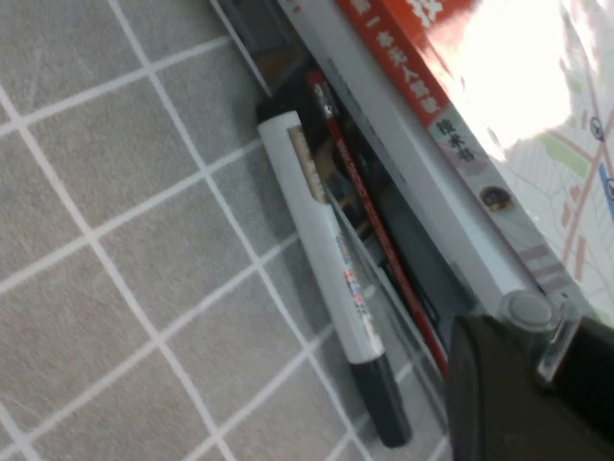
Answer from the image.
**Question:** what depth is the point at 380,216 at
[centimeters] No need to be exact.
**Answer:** Somewhere near 24 centimeters.

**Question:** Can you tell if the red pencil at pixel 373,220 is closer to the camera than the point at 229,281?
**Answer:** no

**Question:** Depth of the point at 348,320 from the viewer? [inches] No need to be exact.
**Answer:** Approximately 9 inches.

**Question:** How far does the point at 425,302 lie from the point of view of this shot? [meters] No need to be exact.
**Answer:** 0.25 meters from the camera.

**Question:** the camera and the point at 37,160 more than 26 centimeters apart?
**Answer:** no

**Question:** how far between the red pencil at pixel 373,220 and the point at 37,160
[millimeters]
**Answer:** approx 128 millimeters

